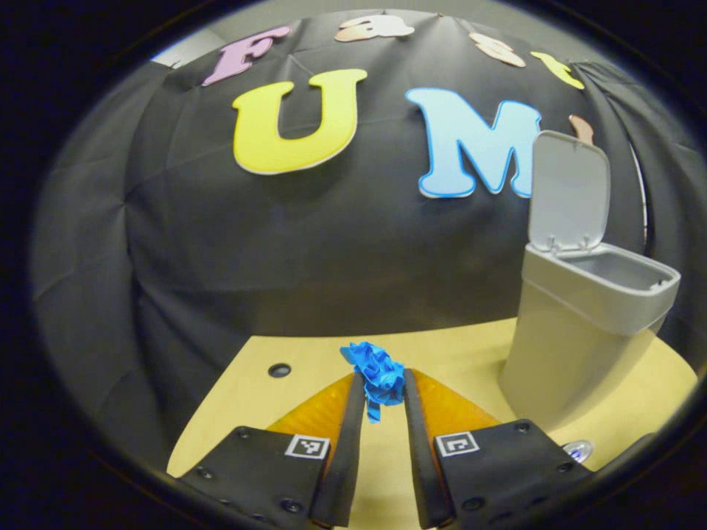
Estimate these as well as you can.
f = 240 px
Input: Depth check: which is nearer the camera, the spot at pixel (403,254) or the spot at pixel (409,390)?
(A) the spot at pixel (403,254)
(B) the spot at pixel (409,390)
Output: B
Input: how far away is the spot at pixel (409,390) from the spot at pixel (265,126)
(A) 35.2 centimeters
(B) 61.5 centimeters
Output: B
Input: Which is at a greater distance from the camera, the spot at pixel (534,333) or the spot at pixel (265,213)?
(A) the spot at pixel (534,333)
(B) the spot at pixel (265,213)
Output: B
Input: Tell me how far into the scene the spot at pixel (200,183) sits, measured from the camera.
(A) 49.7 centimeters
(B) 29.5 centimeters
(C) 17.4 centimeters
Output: A
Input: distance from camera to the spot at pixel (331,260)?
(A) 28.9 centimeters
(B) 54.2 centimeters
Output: B
